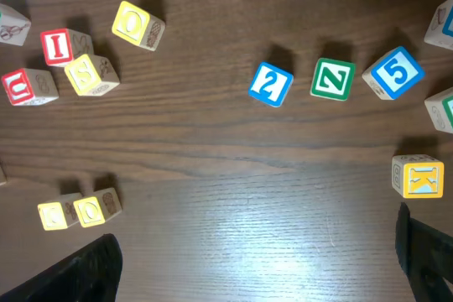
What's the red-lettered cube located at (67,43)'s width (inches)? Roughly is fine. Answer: 1 in
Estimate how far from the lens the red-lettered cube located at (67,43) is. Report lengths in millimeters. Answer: 251 mm
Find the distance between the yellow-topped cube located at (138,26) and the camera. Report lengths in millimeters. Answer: 237 mm
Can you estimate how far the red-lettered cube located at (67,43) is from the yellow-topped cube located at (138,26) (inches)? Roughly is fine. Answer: 3 in
